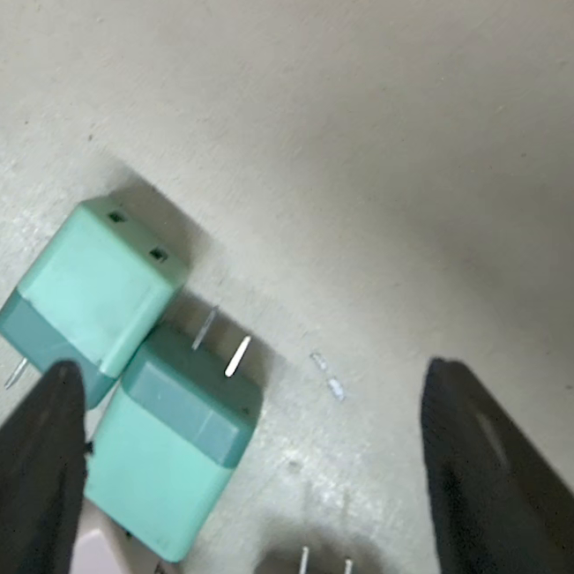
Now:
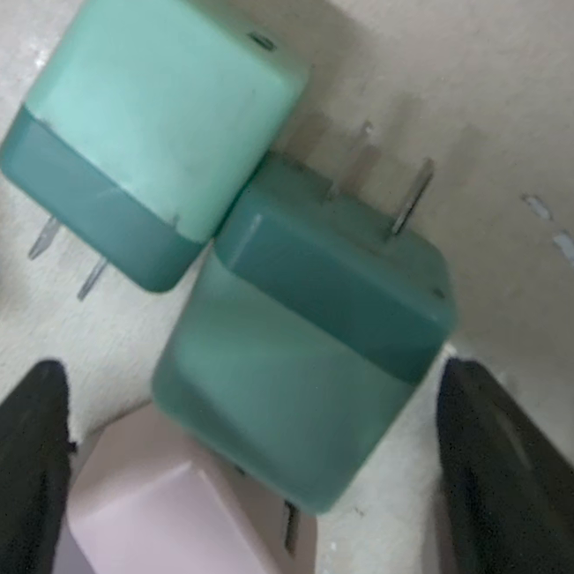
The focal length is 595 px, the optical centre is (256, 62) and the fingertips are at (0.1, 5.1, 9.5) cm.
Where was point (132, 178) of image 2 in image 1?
[76, 337]
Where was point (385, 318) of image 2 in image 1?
[218, 429]
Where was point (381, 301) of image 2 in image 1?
[217, 419]
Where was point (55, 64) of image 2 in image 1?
[38, 267]
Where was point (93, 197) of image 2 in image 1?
[51, 348]
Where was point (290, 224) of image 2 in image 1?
[166, 370]
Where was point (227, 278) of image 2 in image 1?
[127, 402]
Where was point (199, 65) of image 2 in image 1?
[120, 271]
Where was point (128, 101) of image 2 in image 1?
[78, 290]
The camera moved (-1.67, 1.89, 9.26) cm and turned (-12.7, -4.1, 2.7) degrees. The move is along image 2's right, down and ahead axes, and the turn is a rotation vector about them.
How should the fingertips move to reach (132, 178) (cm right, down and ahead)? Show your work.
In image 1: (76, 337)
Lens distortion: small, but non-square pixels can throw off triangulation
Estimated depth ~ 10.4 cm
Right of the camera = (x - centre x) * depth / focal length = (132 - 256) * 10.4 / 595 = -2.2 cm
Down from the camera = (y - centre y) * depth / focal length = (178 - 62) * 10.4 / 595 = 2.0 cm
Offset = (right, down, depth) - fingertips = (-2.2, 2.0, 10.4) - (0.1, 5.1, 9.5) = (-2.3, -3.1, 0.9) cm
If I closed now, would that point be between the fingertips? no
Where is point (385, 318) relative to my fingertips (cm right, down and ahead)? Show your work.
In image 1: (218, 429)
Lens distortion: small
With the camera's turn undone = (218, 429) rotated by (12.7, 4.1, -2.7) degrees = (275, 266)
Shift in x = 275 - 385 = -110 px
Pixels from centre = 275 - 256 = 19 px
Depth = (focal length * move right - pixels from centre * move ahead) / shift = (595 * (-1.67) - 19 * 9.26) / (-110) = (-993.65 - 175.94) / (-110) = -1169.59 / (-110) = 10.6 cm
Right of the camera ~ 2.3 cm
Down from the camera ~ 4.3 cm
Offset = (right, down, depth) - fingertips = (2.3, 4.3, 10.6) - (0.1, 5.1, 9.5) = (2.2, -0.8, 1.1) cm
If I closed now, would that point be between the fingertips? maybe
